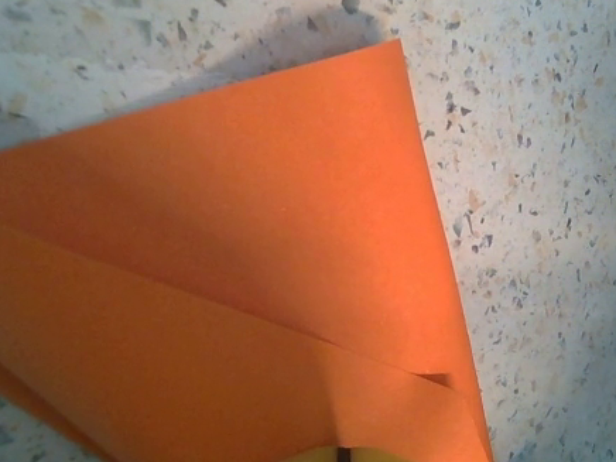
What's the length of the vector from the spot at [481, 304] to the orange paper near [238, 301]?
Options: 114 millimetres | 224 millimetres | 441 millimetres | 58 millimetres
58 millimetres

Which is farther from the spot the photo was taken from, the spot at [481, 304] or the orange paper near [238, 301]?
Options: the orange paper near [238, 301] | the spot at [481, 304]
the spot at [481, 304]

need distance the spot at [173, 215] to the spot at [373, 20]
Options: 32 millimetres | 47 millimetres
47 millimetres

What's nearer the camera in this picture, the spot at [459, 382] or the spot at [161, 335]?
Options: the spot at [161, 335] | the spot at [459, 382]
the spot at [161, 335]

Pick the farther one: the spot at [373, 20] or the spot at [123, 277].
Options: the spot at [123, 277] | the spot at [373, 20]
the spot at [373, 20]

